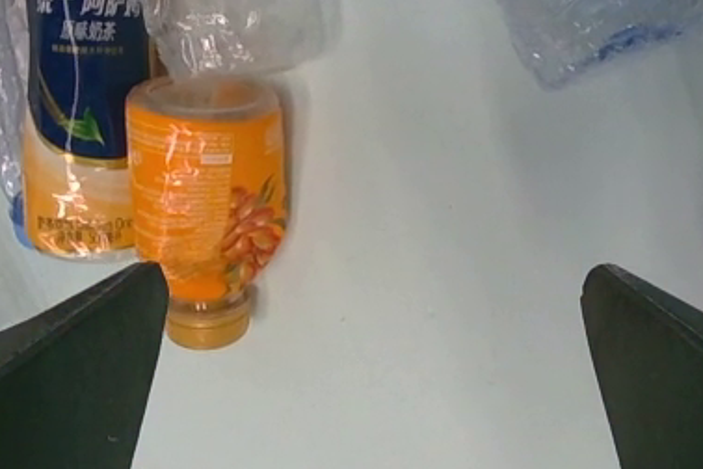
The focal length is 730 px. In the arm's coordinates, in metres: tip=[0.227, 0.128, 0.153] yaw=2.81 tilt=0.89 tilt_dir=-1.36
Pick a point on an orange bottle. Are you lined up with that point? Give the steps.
Orange bottle: at (207, 134)
Spot straight below the gripper: (581, 191)
Gap right in the image ≈ -0.128 m
Gap up in the image ≈ 0.019 m
Image right, in the arm's axes = (cos(yaw), sin(yaw)) = (cos(2.81), sin(2.81)) = (-0.946, 0.326)
Image up, in the arm's axes = (-sin(yaw), cos(yaw)) = (-0.326, -0.946)
Move = gap right × image right + gap up × image up = -0.128 × (-0.946, 0.326) + 0.019 × (-0.326, -0.946) = (0.115, -0.060) m
Goal = tip + move = (0.227, 0.128) + (0.115, -0.060) = (0.342, 0.068) m
Length of the move = √(0.115² + (-0.060)²) = 0.130 m
Lined up (within 0.02 m)? 0.130 ≥ 0.02, so no
